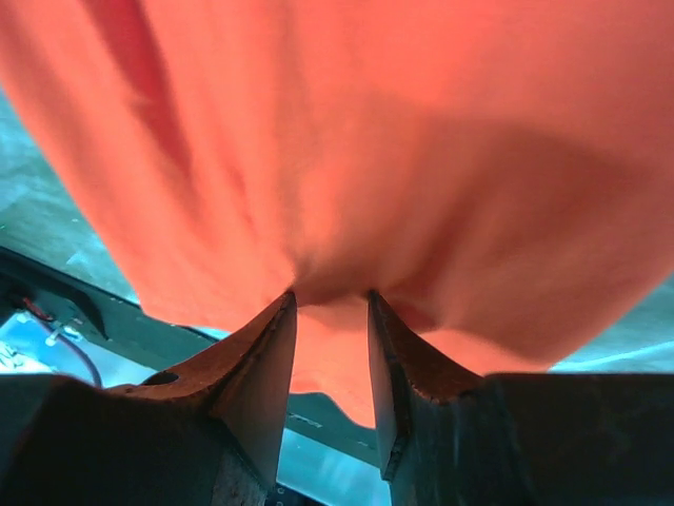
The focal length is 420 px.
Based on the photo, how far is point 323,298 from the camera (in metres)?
0.152

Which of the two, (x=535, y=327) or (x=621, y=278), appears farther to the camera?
(x=535, y=327)

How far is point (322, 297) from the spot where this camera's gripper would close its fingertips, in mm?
4

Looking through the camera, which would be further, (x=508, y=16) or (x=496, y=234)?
(x=496, y=234)

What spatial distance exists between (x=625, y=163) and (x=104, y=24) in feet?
0.408

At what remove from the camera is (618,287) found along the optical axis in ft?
0.335

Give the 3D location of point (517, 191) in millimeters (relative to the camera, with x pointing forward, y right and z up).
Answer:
(96, 40, 14)

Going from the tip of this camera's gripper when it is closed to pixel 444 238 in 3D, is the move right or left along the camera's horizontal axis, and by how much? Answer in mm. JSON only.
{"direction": "right", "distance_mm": 33}

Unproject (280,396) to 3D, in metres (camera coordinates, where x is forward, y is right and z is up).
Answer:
(0.121, -0.019, -0.043)

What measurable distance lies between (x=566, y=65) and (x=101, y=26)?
0.352ft

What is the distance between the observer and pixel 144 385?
0.234ft

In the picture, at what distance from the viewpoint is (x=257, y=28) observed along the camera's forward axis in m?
0.087

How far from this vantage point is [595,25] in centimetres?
6.9

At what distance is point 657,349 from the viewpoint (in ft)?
0.396

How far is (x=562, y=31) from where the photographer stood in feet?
0.232

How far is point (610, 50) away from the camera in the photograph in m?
0.070

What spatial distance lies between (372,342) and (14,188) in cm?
20.1

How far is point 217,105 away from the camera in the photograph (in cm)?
11.0

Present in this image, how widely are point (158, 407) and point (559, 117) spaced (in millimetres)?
85

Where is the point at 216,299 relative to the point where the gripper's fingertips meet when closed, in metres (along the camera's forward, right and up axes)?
(0.041, -0.054, -0.004)

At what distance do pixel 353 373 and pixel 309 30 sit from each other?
0.464ft

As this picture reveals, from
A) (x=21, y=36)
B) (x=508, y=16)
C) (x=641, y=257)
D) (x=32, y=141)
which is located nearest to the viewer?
(x=508, y=16)

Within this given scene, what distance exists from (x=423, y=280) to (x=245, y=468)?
0.235ft

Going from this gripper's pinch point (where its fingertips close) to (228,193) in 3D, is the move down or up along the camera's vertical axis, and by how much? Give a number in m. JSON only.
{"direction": "up", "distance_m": 0.037}

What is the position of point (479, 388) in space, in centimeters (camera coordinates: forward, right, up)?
(3.8, 1.2, -1.3)

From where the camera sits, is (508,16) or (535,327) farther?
(535,327)

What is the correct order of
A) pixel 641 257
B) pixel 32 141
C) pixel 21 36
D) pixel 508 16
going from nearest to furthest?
pixel 508 16 < pixel 641 257 < pixel 21 36 < pixel 32 141
